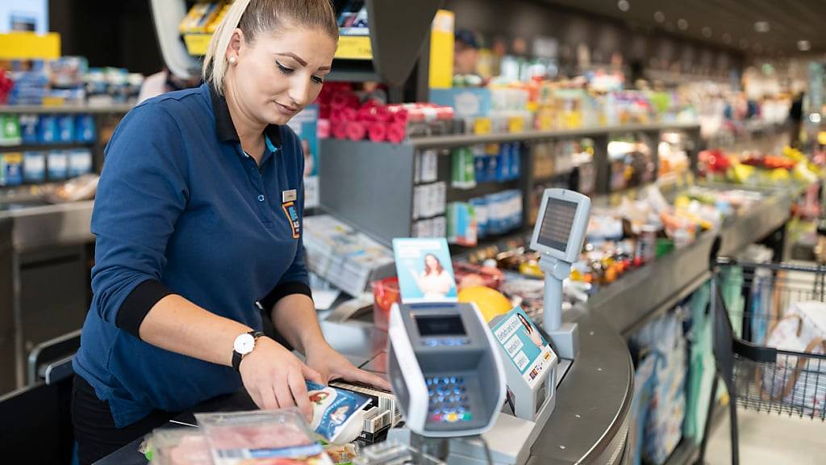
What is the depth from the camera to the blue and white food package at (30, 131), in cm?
664.8
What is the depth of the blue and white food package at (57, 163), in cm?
692.6
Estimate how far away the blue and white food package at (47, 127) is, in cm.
681.6
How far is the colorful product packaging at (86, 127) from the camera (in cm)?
713.7
